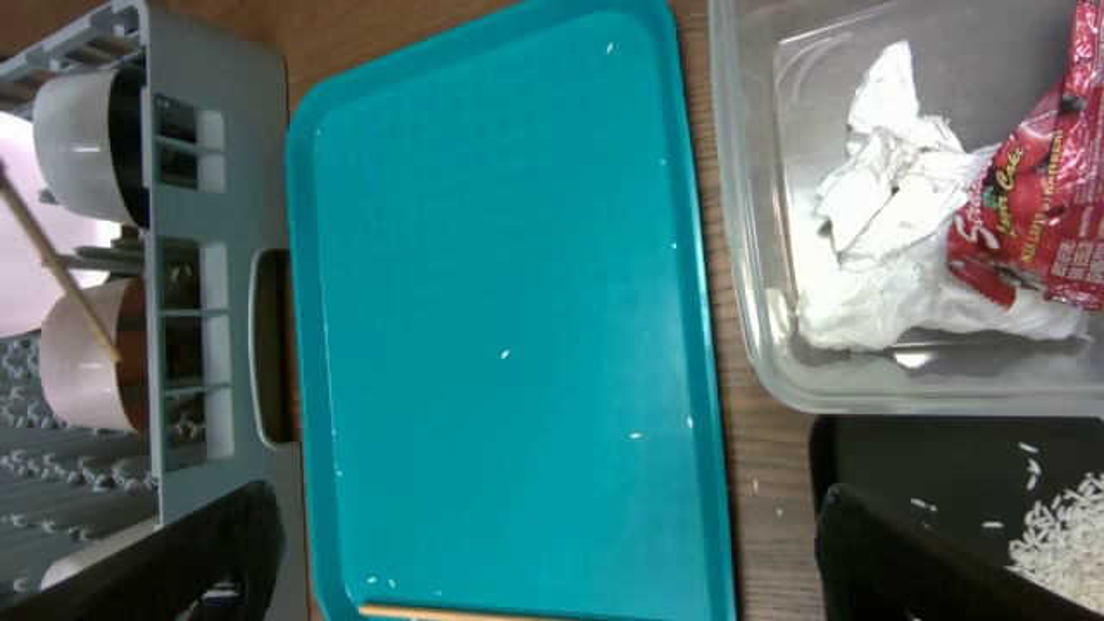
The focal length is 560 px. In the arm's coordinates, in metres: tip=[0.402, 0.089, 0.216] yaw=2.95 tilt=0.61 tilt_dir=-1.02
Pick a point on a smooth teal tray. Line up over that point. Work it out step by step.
Smooth teal tray: at (511, 413)
Going straight down, the gripper lands at: (728, 377)
Gap right in the picture ≈ -0.131 m
Gap up in the picture ≈ -0.028 m
Picture right, in the arm's axes = (cos(yaw), sin(yaw)) = (cos(2.95), sin(2.95)) = (-0.982, 0.190)
Picture up, in the arm's axes = (-sin(yaw), cos(yaw)) = (-0.190, -0.982)
Move = gap right × picture right + gap up × picture up = -0.131 × (-0.982, 0.190) + (-0.028) × (-0.190, -0.982) = (0.134, 0.003) m
New position = tip + move = (0.402, 0.089) + (0.134, 0.003) = (0.536, 0.092) m
Length of the move = √(0.134² + 0.003²) = 0.134 m
Lined up to begin with (within 0.02 m)? 0.134 ≥ 0.02, so no
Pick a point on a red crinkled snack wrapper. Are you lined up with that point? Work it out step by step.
Red crinkled snack wrapper: at (1025, 226)
Going straight down, the gripper lands at: (728, 377)
Gap right in the picture ≈ 0.111 m
Gap up in the picture ≈ 0.066 m
Picture right, in the arm's axes = (cos(yaw), sin(yaw)) = (cos(2.95), sin(2.95)) = (-0.982, 0.190)
Picture up, in the arm's axes = (-sin(yaw), cos(yaw)) = (-0.190, -0.982)
Move = gap right × picture right + gap up × picture up = 0.111 × (-0.982, 0.190) + 0.066 × (-0.190, -0.982) = (-0.122, -0.044) m
New position = tip + move = (0.402, 0.089) + (-0.122, -0.044) = (0.280, 0.045) m
Length of the move = √((-0.122)² + (-0.044)²) = 0.130 m
Lined up (within 0.02 m)? 0.130 ≥ 0.02, so no
